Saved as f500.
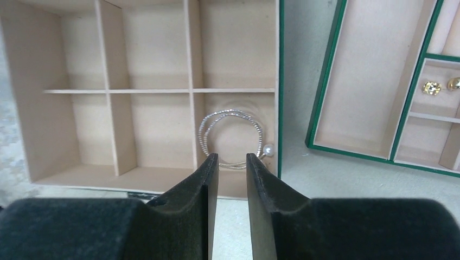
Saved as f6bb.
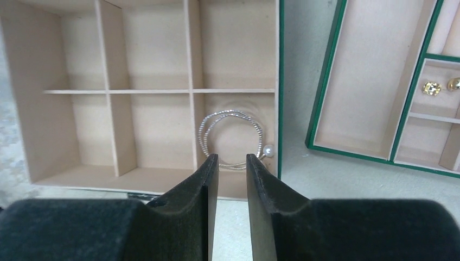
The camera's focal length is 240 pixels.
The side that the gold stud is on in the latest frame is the right.
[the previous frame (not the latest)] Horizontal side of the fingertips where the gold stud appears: right
